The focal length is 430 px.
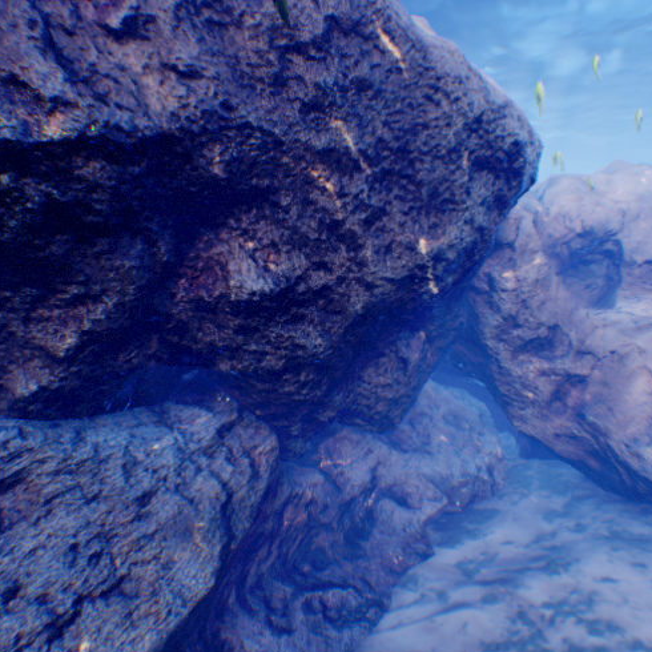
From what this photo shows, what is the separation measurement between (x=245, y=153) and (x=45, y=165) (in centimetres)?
158

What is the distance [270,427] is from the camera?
5.69 m

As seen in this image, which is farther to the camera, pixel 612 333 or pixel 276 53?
pixel 612 333

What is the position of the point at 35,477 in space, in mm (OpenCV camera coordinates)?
(-2434, 1250, 3588)

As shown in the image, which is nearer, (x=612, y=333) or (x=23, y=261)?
(x=23, y=261)

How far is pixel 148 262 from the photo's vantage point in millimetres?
3580

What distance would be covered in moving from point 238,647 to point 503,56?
22587 mm

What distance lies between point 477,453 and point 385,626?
12.5 feet

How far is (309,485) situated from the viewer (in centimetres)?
685

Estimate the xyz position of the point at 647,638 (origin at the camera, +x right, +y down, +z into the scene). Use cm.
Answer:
(306, 296, 436)

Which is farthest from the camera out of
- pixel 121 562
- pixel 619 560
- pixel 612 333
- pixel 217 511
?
pixel 612 333

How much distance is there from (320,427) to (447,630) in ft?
9.06

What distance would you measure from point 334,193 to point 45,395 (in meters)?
3.17

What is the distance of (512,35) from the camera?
16.3m

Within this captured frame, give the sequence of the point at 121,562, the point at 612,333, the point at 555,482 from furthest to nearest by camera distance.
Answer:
1. the point at 555,482
2. the point at 612,333
3. the point at 121,562

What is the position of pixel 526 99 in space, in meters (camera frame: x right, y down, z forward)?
(12.08, -13.77, 25.19)

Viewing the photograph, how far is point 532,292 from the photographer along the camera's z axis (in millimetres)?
6891

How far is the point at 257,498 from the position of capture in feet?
17.2

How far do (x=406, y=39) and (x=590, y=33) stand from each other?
57.7 feet

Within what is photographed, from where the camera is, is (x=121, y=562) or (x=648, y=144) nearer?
(x=121, y=562)

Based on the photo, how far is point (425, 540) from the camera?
7.15 metres

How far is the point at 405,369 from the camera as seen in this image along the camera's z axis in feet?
21.9

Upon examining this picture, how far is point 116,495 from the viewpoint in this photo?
4015 mm
